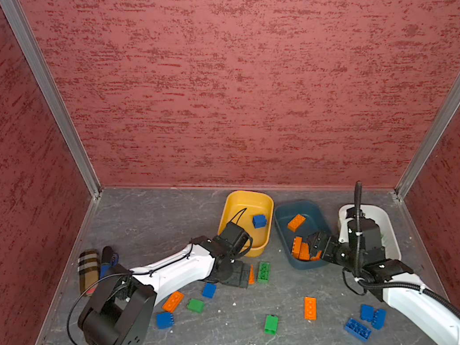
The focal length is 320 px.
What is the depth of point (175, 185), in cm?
126.7
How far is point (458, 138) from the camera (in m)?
0.976
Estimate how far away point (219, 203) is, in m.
1.199
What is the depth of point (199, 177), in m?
1.238
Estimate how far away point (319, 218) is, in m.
1.095
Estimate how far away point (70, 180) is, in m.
1.096
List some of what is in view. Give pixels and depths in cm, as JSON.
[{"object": "green lego upside down", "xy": [264, 267], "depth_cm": 100.3}, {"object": "blue lego pair", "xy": [377, 317], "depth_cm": 89.7}, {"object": "plaid checkered pouch", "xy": [88, 262], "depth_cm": 99.1}, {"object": "blue lego", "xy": [164, 320], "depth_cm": 88.9}]
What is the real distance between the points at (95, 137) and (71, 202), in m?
0.241
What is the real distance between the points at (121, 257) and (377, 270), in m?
0.774
